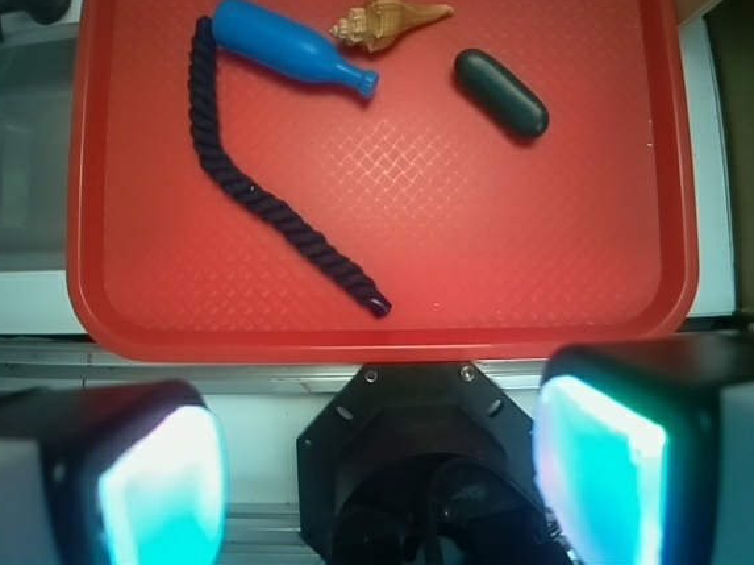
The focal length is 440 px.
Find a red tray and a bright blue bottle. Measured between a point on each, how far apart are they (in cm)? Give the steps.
Red tray: at (419, 315), depth ~ 27.9 cm
Bright blue bottle: at (290, 54), depth ~ 26.1 cm
Gap across the image ~ 18.0 cm
Depth gap = 27.9 - 26.1 = 1.8 cm
Distance = sqrt(gap across the image**2 + depth gap**2) = sqrt(18.0**2 + 1.8**2) = 18.1 cm
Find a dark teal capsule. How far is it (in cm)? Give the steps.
Pixel: (500, 91)
Edges: (459, 54), (543, 133)
Apparent size = sqrt((543 - 459)**2 + (133 - 54)**2) = 115 px
Real size ~ 7.3 cm
Depth = focal length * real size / apparent size = 440 * 7.3 / 115 = 27.9 cm
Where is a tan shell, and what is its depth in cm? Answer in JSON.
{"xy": [386, 23], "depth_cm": 26.2}
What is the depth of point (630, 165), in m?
0.289
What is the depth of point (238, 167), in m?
0.279
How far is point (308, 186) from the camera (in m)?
0.281
